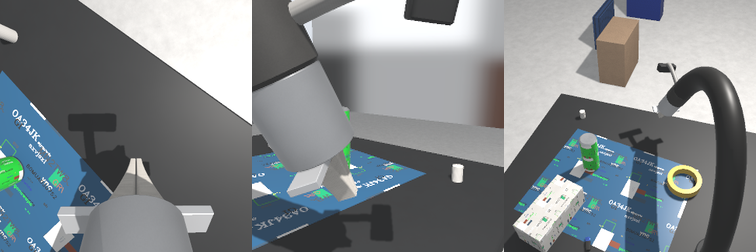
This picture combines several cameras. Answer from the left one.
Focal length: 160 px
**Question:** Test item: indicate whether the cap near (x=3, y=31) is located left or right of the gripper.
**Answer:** left

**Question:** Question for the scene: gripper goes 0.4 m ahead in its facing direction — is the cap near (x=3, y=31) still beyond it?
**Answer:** no

